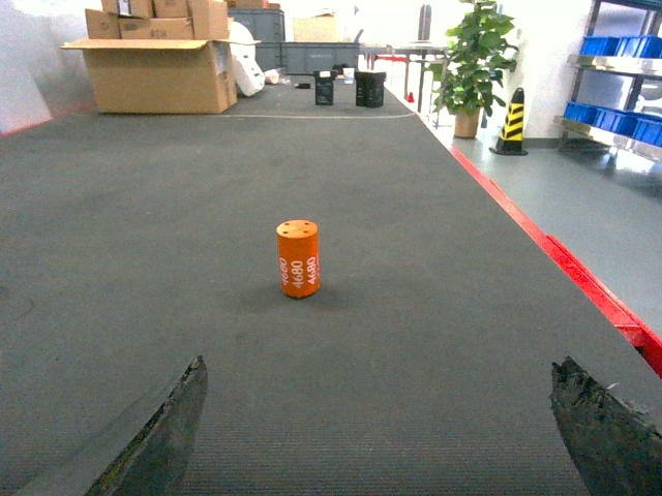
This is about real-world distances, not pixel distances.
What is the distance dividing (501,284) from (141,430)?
48.4cm

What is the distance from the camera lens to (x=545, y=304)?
1.516ft

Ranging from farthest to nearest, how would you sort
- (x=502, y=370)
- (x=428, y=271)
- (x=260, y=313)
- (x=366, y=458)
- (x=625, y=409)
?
(x=428, y=271), (x=260, y=313), (x=502, y=370), (x=366, y=458), (x=625, y=409)

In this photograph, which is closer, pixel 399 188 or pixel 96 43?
pixel 399 188

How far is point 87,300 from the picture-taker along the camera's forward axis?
465 millimetres

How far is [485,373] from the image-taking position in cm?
36.8

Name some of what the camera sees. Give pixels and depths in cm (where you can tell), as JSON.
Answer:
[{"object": "potted plant", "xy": [476, 62]}, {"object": "yellow-and-black cone", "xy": [512, 123]}, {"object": "orange cap", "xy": [298, 259], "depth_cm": 44.2}]

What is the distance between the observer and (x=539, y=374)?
0.368 meters

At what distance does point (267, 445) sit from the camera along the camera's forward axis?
31.1 cm

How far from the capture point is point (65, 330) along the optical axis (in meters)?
0.418

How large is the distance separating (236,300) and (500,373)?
0.923 ft

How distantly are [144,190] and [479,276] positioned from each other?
0.632 m

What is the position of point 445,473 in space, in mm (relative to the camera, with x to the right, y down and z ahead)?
(77, 154, 292)

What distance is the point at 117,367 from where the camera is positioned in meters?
0.374

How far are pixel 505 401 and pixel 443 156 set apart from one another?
0.772 metres

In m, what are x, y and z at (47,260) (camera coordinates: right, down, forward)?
(-0.384, 0.004, 0.547)

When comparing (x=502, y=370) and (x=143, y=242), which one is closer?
(x=502, y=370)

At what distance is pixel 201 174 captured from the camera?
881 millimetres
